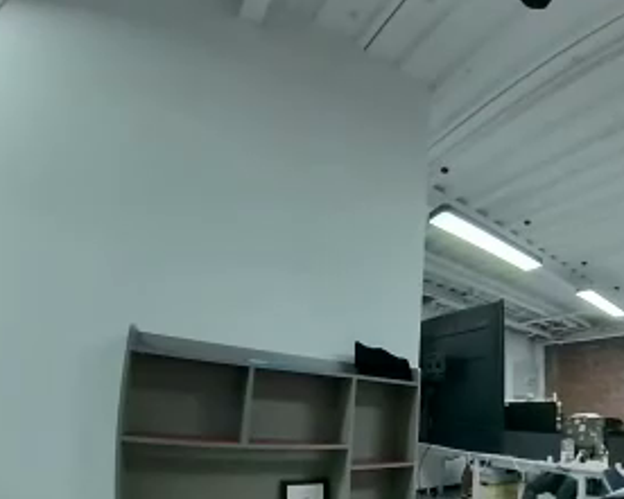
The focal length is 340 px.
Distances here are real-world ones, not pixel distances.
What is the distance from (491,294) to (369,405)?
11.585 ft

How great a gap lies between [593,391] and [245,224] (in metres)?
5.651

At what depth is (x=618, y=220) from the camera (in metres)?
2.288

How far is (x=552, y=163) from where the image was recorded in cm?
207.3

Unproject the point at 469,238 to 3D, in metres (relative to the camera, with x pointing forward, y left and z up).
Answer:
(2.356, -1.117, 0.127)

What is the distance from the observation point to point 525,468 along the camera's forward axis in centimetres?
213.3

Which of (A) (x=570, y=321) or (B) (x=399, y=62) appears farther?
(A) (x=570, y=321)

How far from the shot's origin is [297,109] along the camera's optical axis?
4.586 ft

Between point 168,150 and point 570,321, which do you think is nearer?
point 168,150

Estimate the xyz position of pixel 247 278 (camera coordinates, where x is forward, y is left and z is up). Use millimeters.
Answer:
(1085, 197, -86)

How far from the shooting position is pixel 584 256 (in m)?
2.953

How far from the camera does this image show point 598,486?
1646 mm

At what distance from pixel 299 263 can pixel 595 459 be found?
9.152 ft

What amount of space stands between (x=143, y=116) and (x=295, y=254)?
678mm

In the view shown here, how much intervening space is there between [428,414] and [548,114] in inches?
74.53

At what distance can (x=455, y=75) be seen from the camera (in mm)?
1775

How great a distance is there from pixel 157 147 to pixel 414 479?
1.363 metres

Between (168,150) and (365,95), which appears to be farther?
(365,95)

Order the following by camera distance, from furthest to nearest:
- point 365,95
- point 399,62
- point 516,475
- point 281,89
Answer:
point 516,475 → point 399,62 → point 365,95 → point 281,89

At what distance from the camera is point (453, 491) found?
3.351 m

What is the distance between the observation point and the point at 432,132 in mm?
2177

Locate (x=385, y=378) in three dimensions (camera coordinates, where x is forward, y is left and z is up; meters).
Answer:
(1.056, -0.232, -0.421)

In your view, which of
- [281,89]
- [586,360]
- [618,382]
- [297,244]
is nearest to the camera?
[297,244]
